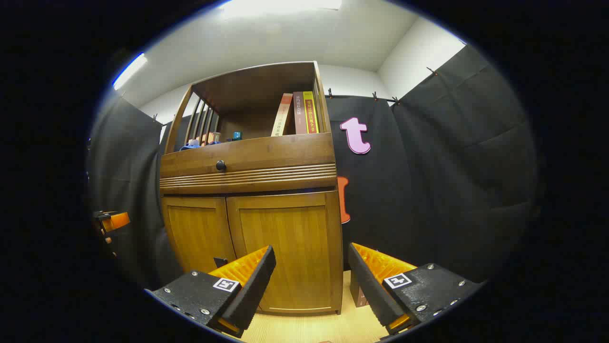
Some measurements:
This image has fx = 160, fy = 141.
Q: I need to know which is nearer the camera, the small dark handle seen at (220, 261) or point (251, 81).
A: small dark handle seen at (220, 261)
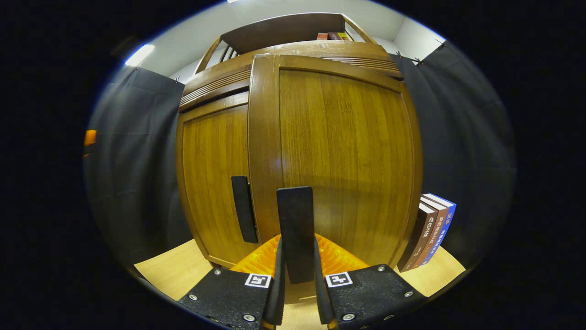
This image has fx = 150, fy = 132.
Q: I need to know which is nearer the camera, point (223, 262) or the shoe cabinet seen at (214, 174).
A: shoe cabinet seen at (214, 174)
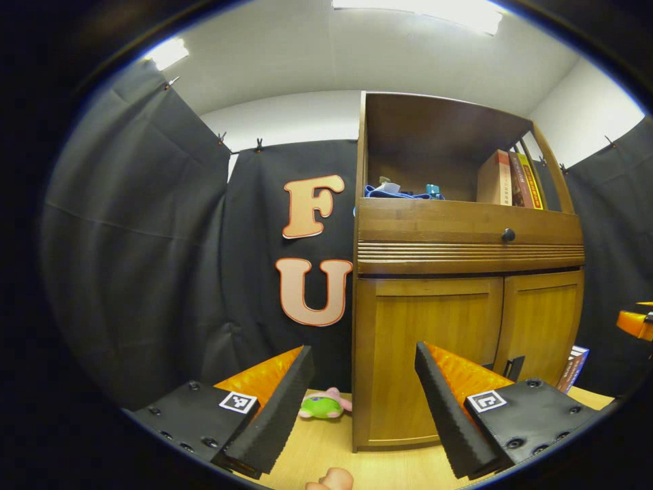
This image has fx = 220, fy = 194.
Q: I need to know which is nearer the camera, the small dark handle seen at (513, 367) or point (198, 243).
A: small dark handle seen at (513, 367)
